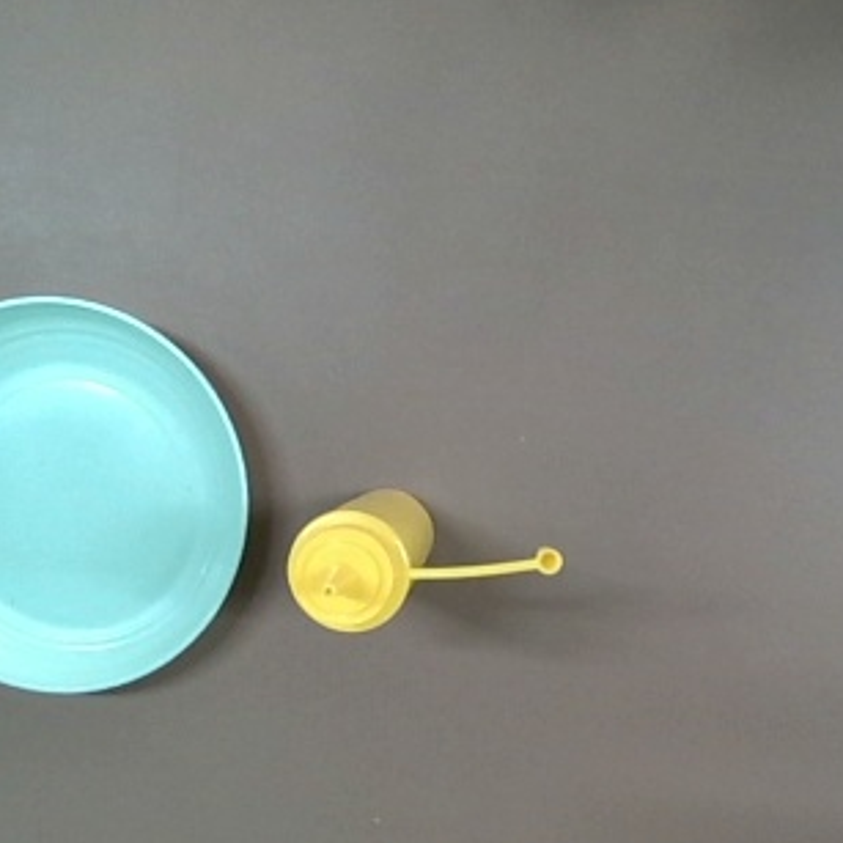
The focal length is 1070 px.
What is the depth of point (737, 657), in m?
0.551
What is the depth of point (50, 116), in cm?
53.4
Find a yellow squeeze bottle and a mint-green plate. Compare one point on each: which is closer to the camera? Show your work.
Yellow squeeze bottle: pixel (355, 564), depth ≈ 40.1 cm
Mint-green plate: pixel (50, 473), depth ≈ 55.1 cm
Compare the depths: 40.1 < 55.1
Answer: yellow squeeze bottle
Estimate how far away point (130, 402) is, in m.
0.545
